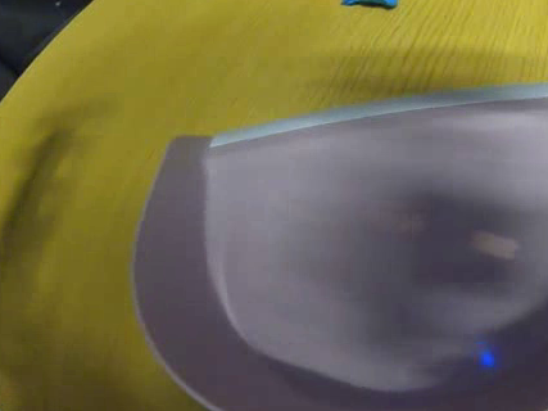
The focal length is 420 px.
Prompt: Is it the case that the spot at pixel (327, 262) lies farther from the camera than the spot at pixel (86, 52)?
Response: No.

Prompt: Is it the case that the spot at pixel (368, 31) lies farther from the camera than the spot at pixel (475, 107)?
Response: Yes.

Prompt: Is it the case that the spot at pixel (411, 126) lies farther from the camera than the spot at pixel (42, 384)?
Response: No.

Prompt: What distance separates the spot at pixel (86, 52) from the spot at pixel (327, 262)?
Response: Approx. 40.7 cm.

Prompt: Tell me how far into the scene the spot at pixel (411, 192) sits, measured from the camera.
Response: Approx. 15.7 cm.

